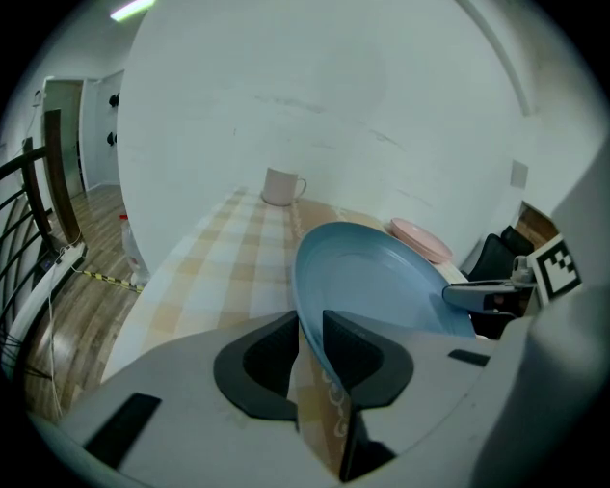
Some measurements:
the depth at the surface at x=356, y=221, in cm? 44.5 cm
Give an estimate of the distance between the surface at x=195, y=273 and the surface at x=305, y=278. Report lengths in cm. 13.8 cm
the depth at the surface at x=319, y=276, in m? 0.154 m
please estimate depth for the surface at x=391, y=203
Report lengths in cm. 53.2 cm
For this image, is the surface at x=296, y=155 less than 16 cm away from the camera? No
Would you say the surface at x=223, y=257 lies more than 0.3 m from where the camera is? No
